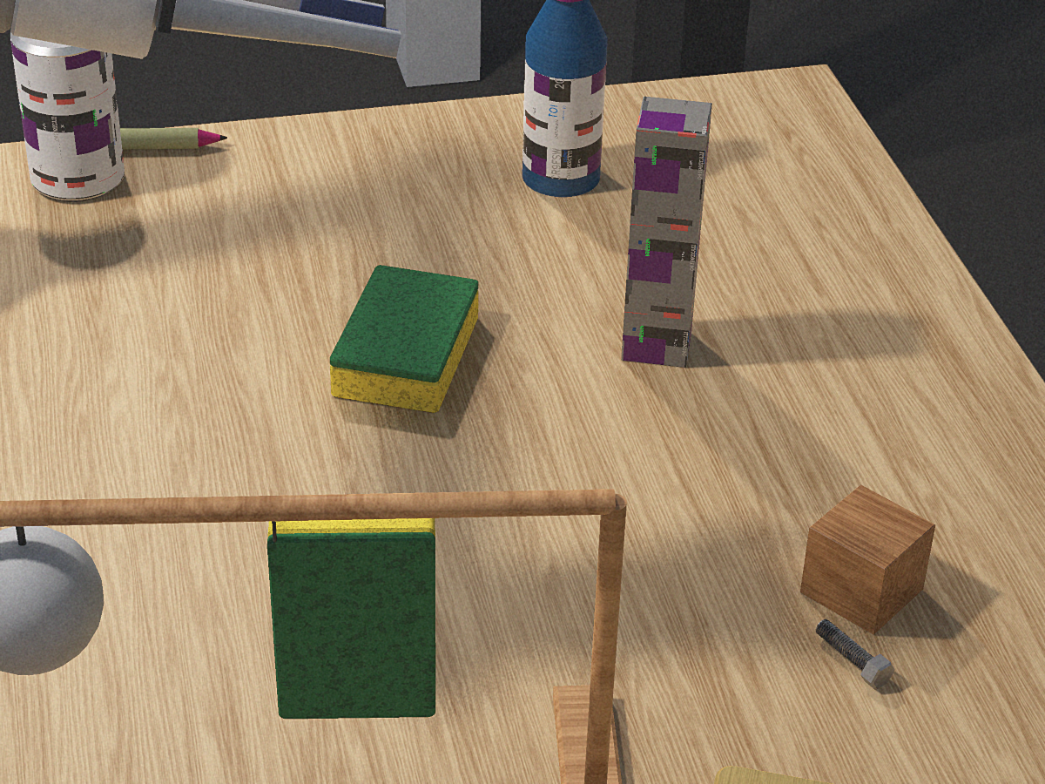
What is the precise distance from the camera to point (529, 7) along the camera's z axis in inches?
137.19

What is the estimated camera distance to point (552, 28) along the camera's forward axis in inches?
56.50

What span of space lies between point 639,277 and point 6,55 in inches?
88.11

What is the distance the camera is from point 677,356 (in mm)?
1347

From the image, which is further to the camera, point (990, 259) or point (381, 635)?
point (990, 259)

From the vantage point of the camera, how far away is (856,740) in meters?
1.103

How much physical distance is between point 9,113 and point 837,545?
2.294 m

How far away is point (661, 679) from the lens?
3.723 ft

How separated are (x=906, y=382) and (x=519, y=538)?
0.290 metres

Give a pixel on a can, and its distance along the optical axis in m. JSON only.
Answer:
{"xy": [69, 118], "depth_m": 1.441}

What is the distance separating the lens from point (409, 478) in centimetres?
126.0

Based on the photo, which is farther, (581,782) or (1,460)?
(1,460)

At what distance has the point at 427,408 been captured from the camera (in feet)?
4.285

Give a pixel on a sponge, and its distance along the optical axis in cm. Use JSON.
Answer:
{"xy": [353, 618], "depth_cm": 96.4}

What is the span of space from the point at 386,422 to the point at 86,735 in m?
0.297

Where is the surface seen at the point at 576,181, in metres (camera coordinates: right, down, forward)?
(0.039, -0.149, 1.500)

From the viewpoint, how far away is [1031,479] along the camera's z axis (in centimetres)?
127.3

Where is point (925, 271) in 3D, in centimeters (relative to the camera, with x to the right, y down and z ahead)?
(27.5, -8.2, 144.3)

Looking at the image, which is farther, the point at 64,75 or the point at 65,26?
the point at 64,75
